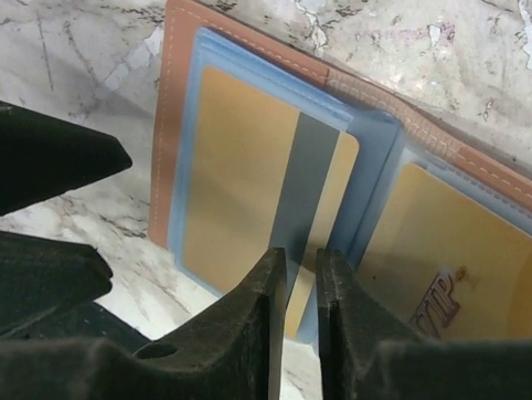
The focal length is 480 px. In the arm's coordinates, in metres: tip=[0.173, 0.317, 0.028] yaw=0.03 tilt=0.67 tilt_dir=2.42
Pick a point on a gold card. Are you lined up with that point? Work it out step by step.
Gold card: at (468, 279)
Spot straight below the gripper: (309, 252)
Error right in the image ~ 0.050 m
Error up in the image ~ 0.007 m (measured in the arm's xy plane; from this camera angle, the point appears below the landing spot)
Image right, in the arm's axes = (cos(yaw), sin(yaw)) = (cos(0.03), sin(0.03)) = (1.000, 0.030)
Image up, in the arm's axes = (-sin(yaw), cos(yaw)) = (-0.030, 1.000)
Move = error right * image right + error up * image up = 0.050 * (1.000, 0.030) + 0.007 * (-0.030, 1.000) = (0.050, 0.009) m
Target = tip + move = (0.173, 0.317) + (0.050, 0.009) = (0.223, 0.326) m
Length of the move = sqrt(0.050**2 + 0.009**2) = 0.051 m
Lined up (within 0.02 m)? 0.051 >= 0.02, so no
